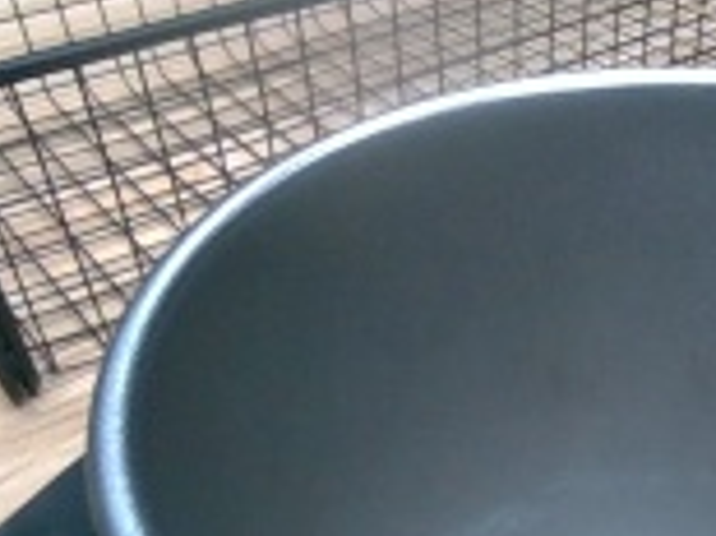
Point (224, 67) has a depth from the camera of 40.6 cm.
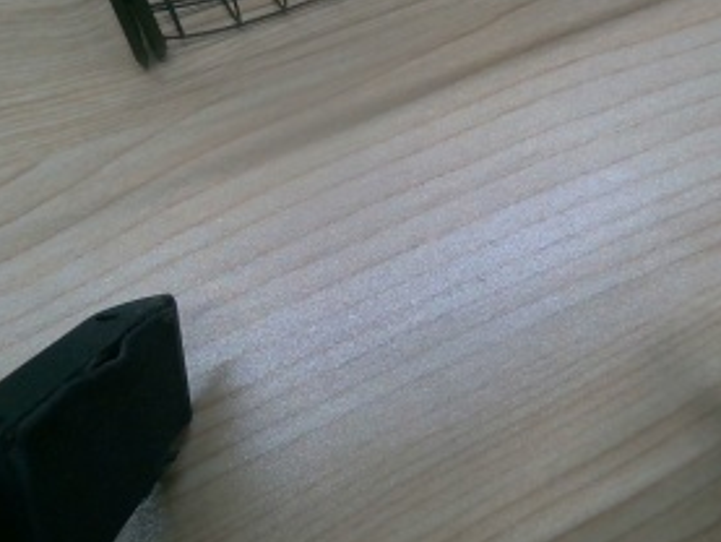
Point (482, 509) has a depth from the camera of 8.8 cm.
